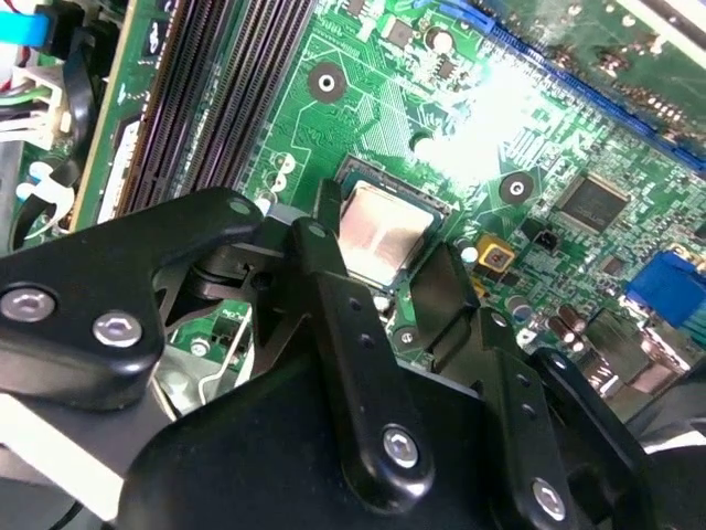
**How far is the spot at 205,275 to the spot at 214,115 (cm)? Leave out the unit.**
6.0

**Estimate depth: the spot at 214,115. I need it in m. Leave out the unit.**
0.137

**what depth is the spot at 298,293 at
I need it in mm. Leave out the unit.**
95

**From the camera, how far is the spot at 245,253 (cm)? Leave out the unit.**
10.4

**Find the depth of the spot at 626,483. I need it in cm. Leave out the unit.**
9.3

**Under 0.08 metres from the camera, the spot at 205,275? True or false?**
False

